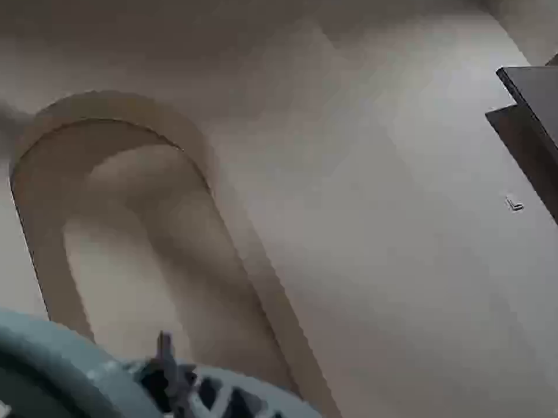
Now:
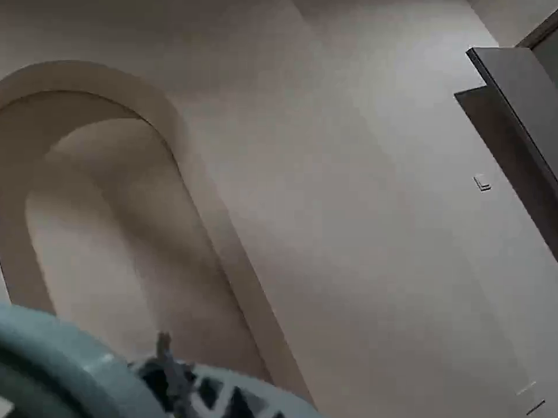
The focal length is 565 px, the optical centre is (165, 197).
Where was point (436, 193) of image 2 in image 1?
[467, 213]
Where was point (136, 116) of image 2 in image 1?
[170, 143]
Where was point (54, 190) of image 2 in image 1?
[92, 217]
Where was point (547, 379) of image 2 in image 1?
out of view
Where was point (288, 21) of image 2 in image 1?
[316, 46]
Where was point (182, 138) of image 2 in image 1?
[213, 164]
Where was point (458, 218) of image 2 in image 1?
[490, 239]
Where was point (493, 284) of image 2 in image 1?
[525, 305]
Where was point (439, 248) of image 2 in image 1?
[470, 270]
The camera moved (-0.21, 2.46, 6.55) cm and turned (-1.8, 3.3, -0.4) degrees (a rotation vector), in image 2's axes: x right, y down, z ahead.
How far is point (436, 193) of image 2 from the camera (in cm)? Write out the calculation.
Match in image 1: (467, 213)
Lens distortion: too large to triangulate
Estimated depth ≈ 268.2 cm
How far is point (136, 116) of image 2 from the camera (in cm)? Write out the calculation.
Match in image 1: (170, 143)
Lens distortion: small
With the camera's turn undone = (170, 143) rotated by (1.8, -3.3, 0.4) degrees = (138, 125)
Shift in y = 125 - 116 = 9 px, too small to triangulate
Estimated depth ≈ 231.2 cm
